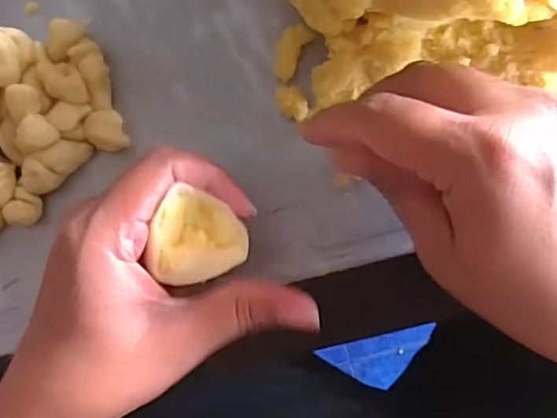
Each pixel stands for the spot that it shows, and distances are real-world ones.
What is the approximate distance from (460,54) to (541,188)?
0.374 ft

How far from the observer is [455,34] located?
26.9 centimetres

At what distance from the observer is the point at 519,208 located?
0.181m

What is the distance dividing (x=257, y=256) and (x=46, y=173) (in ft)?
0.397

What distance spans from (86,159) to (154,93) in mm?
52

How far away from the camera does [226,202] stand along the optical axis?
246 millimetres

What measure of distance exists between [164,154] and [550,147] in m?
0.145

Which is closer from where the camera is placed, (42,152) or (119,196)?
(119,196)

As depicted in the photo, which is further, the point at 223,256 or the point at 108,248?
the point at 223,256

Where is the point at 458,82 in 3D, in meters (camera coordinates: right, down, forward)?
(0.067, -0.047, 0.209)

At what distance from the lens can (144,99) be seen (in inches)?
12.36

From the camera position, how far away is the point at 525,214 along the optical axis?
0.181 m

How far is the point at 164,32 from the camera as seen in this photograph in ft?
1.031

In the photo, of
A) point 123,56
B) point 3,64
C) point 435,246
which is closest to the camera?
point 435,246

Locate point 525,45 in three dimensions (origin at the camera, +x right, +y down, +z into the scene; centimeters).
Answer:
(11.4, -7.6, 26.2)

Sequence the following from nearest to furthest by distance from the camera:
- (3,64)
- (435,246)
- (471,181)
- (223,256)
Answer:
1. (471,181)
2. (435,246)
3. (223,256)
4. (3,64)

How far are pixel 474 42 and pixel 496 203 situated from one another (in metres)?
0.118

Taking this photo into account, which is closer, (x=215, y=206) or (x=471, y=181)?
(x=471, y=181)

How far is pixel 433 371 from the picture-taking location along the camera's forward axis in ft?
1.482

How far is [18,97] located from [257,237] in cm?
14.1

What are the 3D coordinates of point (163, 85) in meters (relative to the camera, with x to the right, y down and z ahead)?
(-0.064, -0.068, 0.311)

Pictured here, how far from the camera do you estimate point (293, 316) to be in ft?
0.792

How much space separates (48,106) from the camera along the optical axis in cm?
30.1
